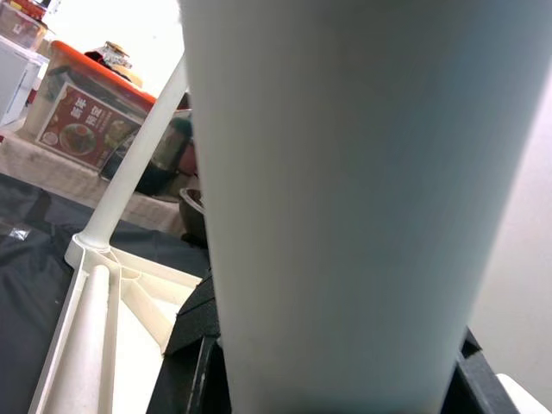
The surface at (63, 262) is further than the surface at (71, 338) by how much?
A) 164 mm
B) 112 mm
-> A)
Of the two, the surface at (37, 216) and the surface at (105, 90), which is closest to the camera?
A) the surface at (105, 90)
B) the surface at (37, 216)
-> B)
Distance of the surface at (498, 90) from the lens?
A) 41 mm
B) 64 mm
-> A)
Estimate the distance between the camera and the surface at (15, 247).
A) 176 mm
B) 483 mm
C) 291 mm
D) 799 mm
-> B)
Now find how far the surface at (71, 338) is from the surface at (65, 153).
A) 3292 mm
B) 845 mm
C) 1668 mm
-> B)
Estimate the distance between the camera and the surface at (65, 153).
A) 4260 mm
B) 500 mm
C) 2085 mm
D) 1021 mm
-> D)
I'd like to know the distance between the surface at (37, 216) and the surface at (498, 90).
A) 1144 mm
B) 714 mm
-> B)
